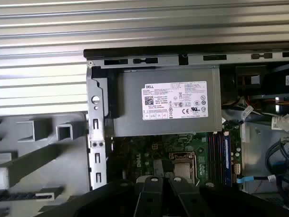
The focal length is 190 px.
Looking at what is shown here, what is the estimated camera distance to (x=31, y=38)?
1.241 feet

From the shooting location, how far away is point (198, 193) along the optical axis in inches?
3.73

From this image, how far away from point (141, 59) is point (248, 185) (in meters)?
0.352

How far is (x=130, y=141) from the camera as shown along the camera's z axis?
36.7 cm

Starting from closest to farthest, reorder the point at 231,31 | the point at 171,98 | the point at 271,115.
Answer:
the point at 171,98
the point at 271,115
the point at 231,31

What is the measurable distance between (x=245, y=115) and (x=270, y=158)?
12.3cm

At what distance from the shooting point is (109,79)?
211mm

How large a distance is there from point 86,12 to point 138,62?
0.240m

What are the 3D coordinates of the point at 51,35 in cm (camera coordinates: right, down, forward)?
(-18.8, -14.7, 37.7)

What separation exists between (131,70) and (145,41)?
0.177 m

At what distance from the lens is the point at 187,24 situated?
370 mm

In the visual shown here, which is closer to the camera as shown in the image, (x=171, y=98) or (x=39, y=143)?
(x=171, y=98)

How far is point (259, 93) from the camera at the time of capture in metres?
0.299

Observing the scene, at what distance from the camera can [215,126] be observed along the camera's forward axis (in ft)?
0.731

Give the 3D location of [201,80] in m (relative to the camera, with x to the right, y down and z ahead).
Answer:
(0.068, -0.032, 0.222)

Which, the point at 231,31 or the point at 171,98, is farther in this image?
the point at 231,31

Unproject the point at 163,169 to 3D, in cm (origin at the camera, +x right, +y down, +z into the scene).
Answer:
(1.5, 4.7, 14.6)

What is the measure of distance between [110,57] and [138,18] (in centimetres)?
20.2

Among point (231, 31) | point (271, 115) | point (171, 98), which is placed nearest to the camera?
point (171, 98)

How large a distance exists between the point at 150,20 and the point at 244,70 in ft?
0.740

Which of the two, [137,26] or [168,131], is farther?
[137,26]

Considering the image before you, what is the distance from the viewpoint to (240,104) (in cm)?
36.5

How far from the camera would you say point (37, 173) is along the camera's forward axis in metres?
0.376
